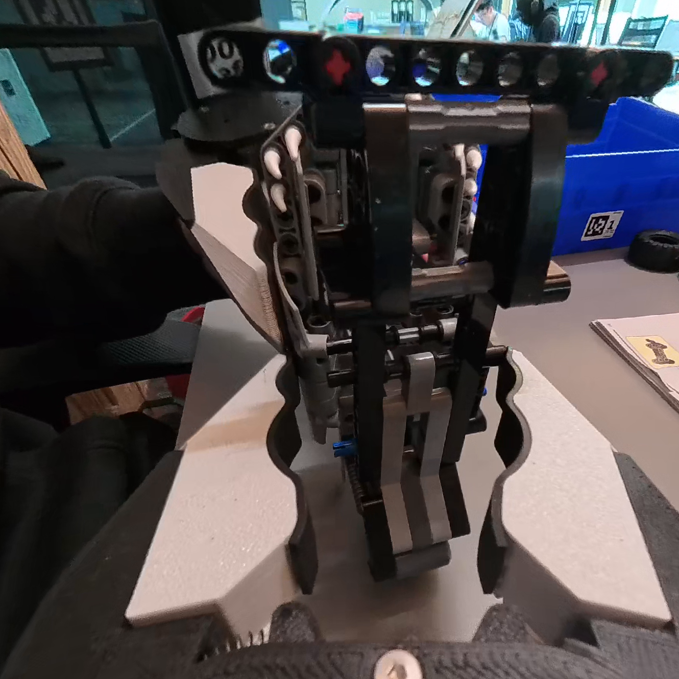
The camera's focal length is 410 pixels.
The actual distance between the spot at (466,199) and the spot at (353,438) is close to 0.082 m.
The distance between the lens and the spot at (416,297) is 0.094 m.
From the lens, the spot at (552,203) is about 0.083 m away.
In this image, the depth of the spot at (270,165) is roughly 0.100 m.
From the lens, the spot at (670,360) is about 0.267 m away.
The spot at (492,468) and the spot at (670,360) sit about 0.175 m from each other.
